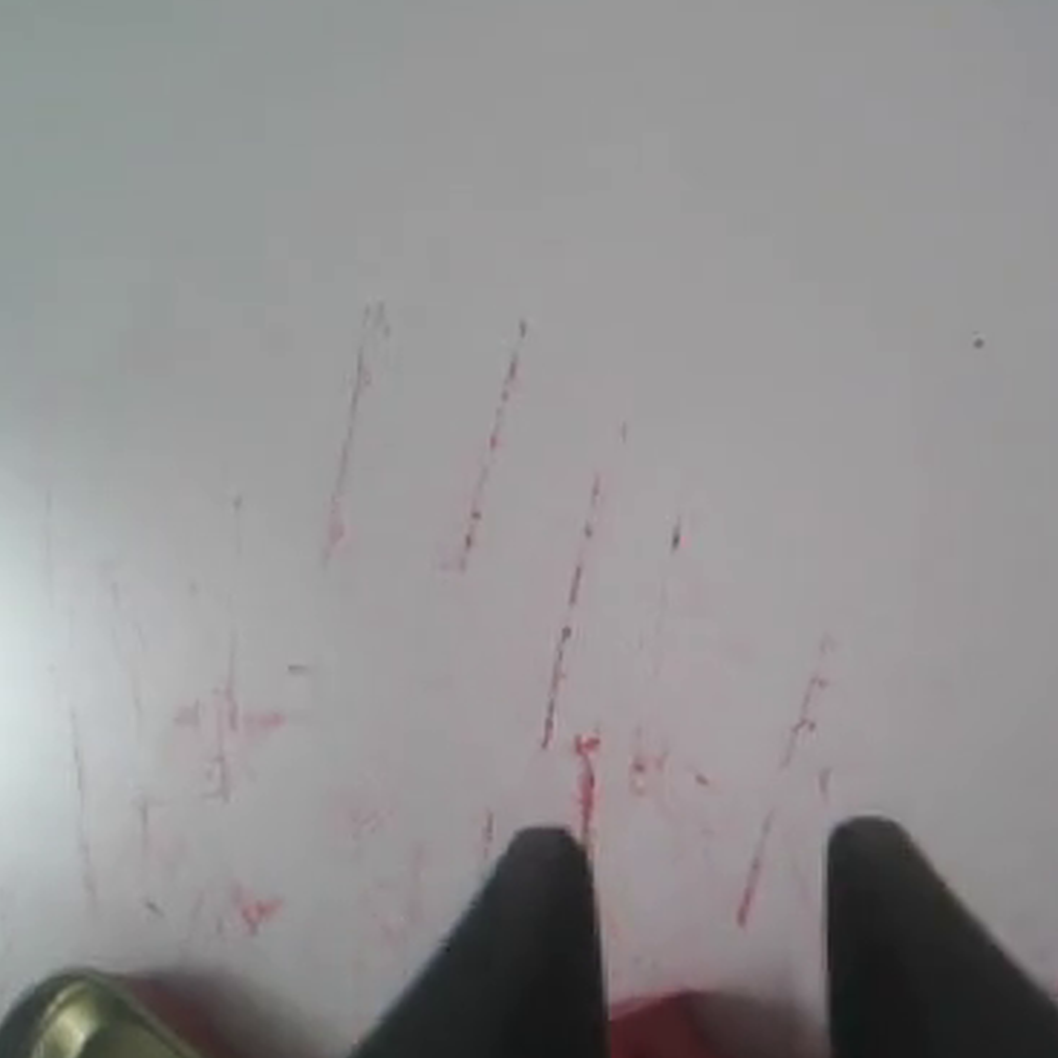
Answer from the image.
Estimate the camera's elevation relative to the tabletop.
17.3 cm

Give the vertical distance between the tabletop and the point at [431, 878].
0.0 cm

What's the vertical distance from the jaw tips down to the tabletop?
6.7 cm

